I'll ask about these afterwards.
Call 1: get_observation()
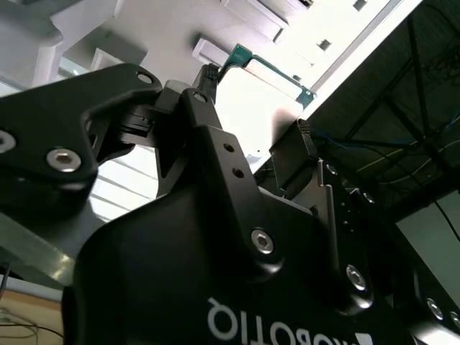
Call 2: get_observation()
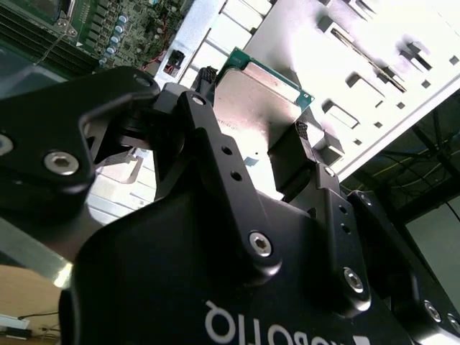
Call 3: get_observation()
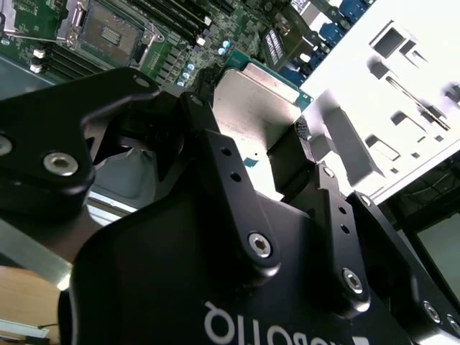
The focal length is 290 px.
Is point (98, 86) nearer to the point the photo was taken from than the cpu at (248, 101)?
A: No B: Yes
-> B
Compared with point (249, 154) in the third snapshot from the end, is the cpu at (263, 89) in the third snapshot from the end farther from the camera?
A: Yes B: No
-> B
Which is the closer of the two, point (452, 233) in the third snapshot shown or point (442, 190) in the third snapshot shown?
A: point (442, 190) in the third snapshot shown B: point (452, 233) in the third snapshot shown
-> B
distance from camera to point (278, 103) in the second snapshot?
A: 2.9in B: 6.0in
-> B
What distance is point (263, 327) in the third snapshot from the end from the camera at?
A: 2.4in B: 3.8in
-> A
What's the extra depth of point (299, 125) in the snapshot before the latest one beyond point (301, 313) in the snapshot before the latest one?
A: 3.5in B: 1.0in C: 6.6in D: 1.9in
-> A
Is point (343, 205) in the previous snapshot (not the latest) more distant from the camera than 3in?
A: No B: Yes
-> B
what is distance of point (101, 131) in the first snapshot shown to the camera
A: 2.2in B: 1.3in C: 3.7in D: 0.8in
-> C
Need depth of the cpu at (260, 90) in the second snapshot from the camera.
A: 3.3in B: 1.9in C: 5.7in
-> C
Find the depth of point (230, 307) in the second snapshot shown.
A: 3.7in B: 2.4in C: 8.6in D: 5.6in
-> B
